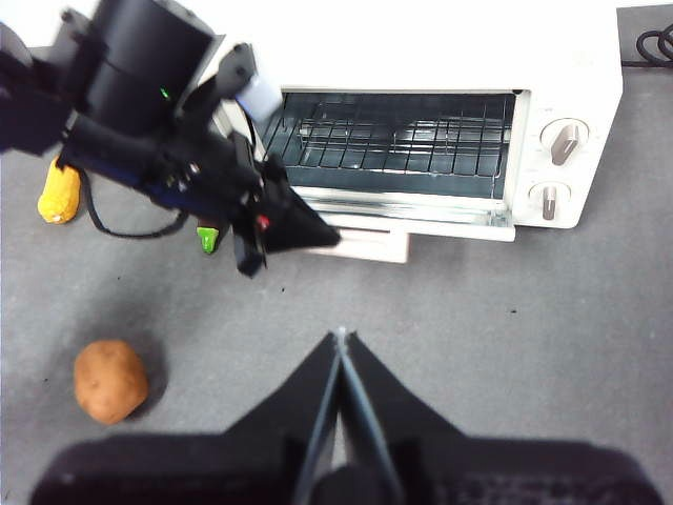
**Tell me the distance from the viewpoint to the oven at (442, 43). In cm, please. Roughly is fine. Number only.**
41

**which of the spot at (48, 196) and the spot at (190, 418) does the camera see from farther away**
spot at (48, 196)

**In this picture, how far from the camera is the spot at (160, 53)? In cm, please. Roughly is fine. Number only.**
27

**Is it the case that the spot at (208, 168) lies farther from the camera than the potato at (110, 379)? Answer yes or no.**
no

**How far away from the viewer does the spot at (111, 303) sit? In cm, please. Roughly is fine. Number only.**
57

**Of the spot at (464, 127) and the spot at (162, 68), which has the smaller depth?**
spot at (162, 68)

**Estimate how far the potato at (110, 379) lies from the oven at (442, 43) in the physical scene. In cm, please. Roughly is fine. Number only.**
43

